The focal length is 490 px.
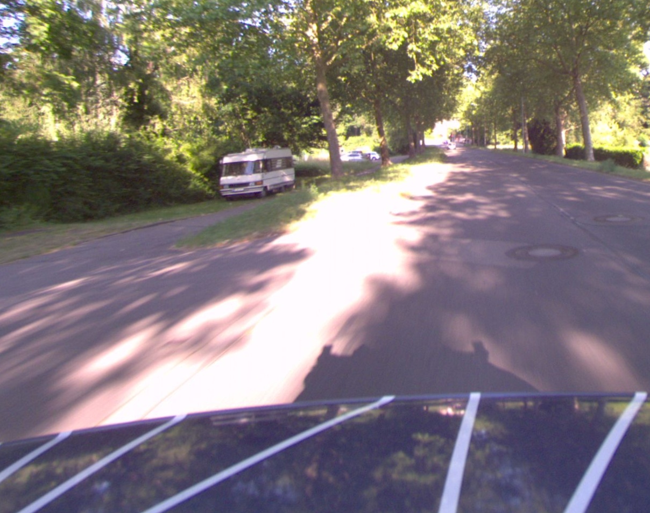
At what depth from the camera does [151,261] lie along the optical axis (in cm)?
1238

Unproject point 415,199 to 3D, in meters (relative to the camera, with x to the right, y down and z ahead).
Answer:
(2.70, -1.60, 14.57)

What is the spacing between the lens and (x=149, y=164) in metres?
25.3

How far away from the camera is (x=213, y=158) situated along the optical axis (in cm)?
2958

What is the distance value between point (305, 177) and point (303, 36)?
2102 centimetres

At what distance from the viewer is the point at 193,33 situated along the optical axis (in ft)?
66.7

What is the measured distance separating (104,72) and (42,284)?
1521 centimetres

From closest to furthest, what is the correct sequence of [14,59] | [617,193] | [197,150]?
[617,193] < [14,59] < [197,150]

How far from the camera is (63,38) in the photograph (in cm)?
2316

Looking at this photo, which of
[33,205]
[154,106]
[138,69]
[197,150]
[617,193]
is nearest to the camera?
[617,193]

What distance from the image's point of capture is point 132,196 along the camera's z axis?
25.5 m

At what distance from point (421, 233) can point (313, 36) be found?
608 inches

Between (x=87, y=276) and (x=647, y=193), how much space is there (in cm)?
1296

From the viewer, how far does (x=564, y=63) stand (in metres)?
25.1

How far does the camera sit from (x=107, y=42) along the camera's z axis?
22.8 metres

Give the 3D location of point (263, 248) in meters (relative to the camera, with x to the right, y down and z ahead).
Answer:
(-1.00, -0.20, 10.19)

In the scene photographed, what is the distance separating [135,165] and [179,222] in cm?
616

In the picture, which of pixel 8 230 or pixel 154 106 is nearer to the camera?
pixel 8 230

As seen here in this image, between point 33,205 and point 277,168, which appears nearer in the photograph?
point 33,205

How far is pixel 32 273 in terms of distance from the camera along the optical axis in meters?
12.9

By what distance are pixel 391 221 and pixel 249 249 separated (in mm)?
2937

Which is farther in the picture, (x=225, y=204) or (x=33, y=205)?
(x=225, y=204)

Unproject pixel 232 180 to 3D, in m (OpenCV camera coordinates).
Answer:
(-4.40, -4.04, 27.67)
